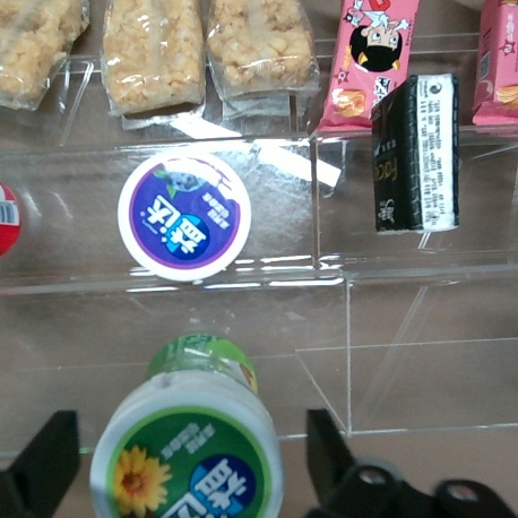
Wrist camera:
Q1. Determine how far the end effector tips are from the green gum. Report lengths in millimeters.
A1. approx. 35 millimeters

